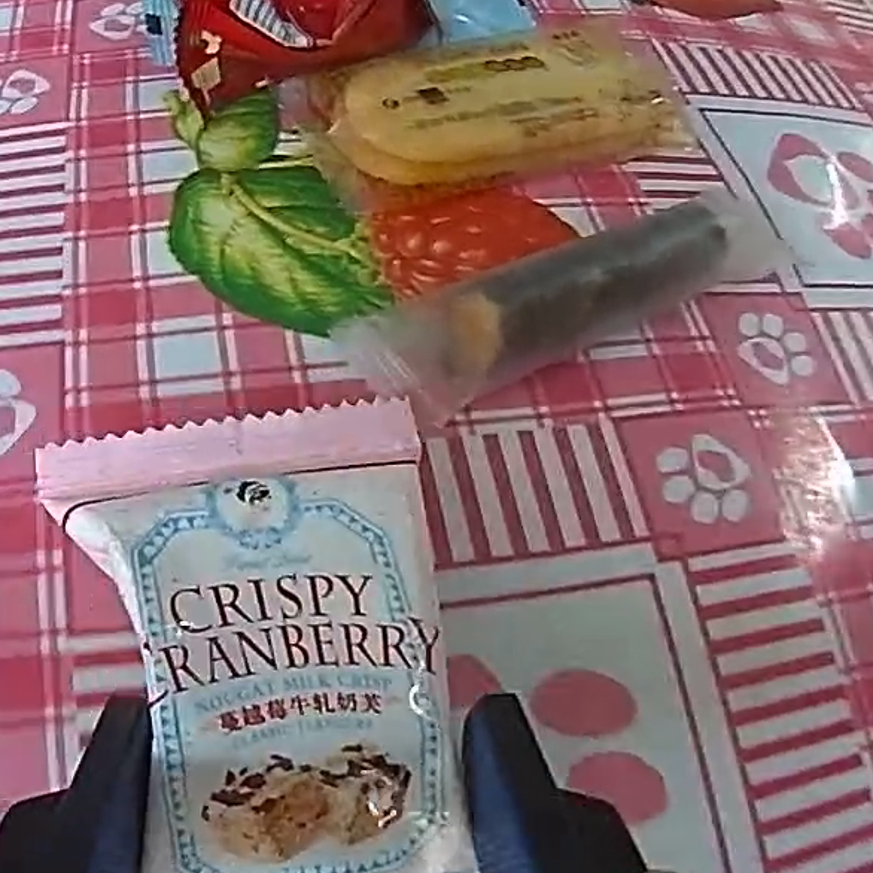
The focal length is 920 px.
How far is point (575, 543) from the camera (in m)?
0.15
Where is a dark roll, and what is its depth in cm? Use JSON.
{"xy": [551, 315], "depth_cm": 15.7}
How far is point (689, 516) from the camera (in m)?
0.15
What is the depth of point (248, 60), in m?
0.17
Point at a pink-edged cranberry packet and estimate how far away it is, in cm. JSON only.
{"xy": [277, 687], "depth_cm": 11.3}
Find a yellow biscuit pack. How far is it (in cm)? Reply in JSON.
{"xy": [490, 109], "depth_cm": 18.0}
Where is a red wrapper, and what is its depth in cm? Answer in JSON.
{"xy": [292, 9], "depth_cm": 16.8}
